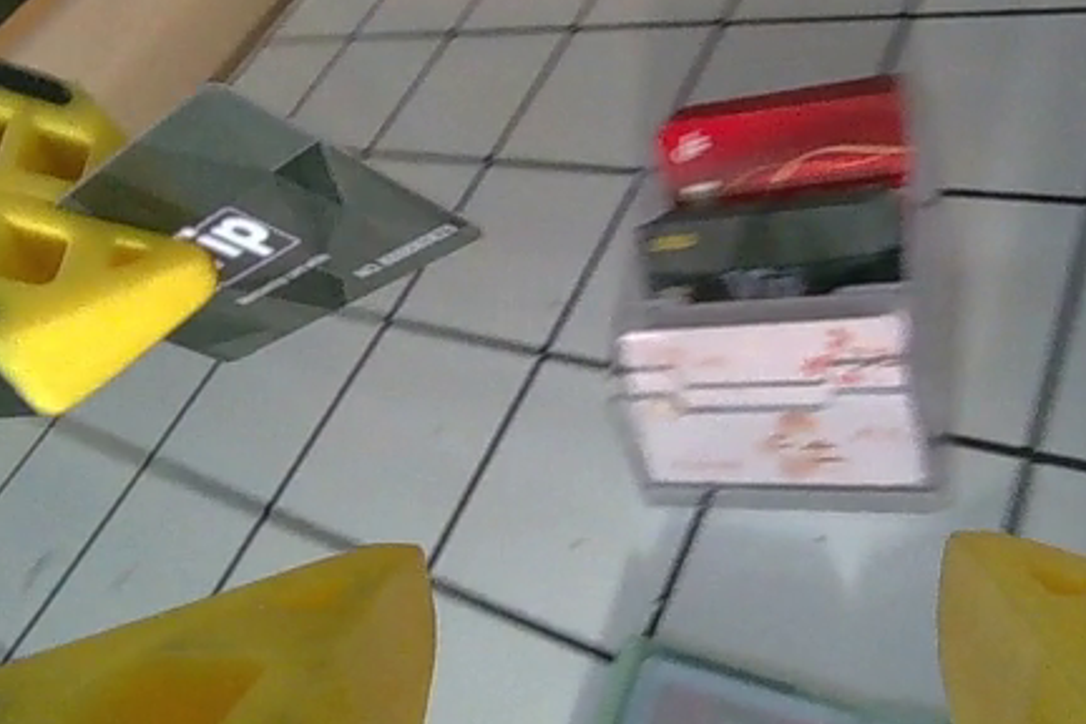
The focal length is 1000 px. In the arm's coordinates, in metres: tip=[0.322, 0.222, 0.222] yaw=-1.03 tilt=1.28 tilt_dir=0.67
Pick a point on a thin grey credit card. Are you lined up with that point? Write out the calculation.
Thin grey credit card: at (270, 230)
Going straight down, the gripper lands: below the picture
Offset right in the picture ≈ -0.079 m
Offset up in the picture ≈ 0.084 m
Picture right, in the arm's axes = (cos(yaw), sin(yaw)) = (cos(-1.03), sin(-1.03)) = (0.515, -0.857)
Picture up, in the arm's axes = (-sin(yaw), cos(yaw)) = (0.857, 0.515)
Move = offset right · picture right + offset up · picture up = -0.079 · (0.515, -0.857) + 0.084 · (0.857, 0.515) = (0.031, 0.111) m
New position = tip + move = (0.322, 0.222) + (0.031, 0.111) = (0.353, 0.333) m
Distance to move = √(0.031² + 0.111²) = 0.115 m
Lined up (within 0.02 m)? 0.115 ≥ 0.02, so no
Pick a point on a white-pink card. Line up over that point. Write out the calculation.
White-pink card: at (773, 393)
Going straight down, the gripper lands: below the picture
Offset right in the picture ≈ -0.039 m
Offset up in the picture ≈ 0.146 m
Picture right, in the arm's axes = (cos(yaw), sin(yaw)) = (cos(-1.03), sin(-1.03)) = (0.515, -0.857)
Picture up, in the arm's axes = (-sin(yaw), cos(yaw)) = (0.857, 0.515)
Move = offset right · picture right + offset up · picture up = -0.039 · (0.515, -0.857) + 0.146 · (0.857, 0.515) = (0.105, 0.109) m
New position = tip + move = (0.322, 0.222) + (0.105, 0.109) = (0.427, 0.331) m
Distance to move = √(0.105² + 0.109²) = 0.151 m
Lined up before the move (within 0.02 m)? 0.151 ≥ 0.02, so no
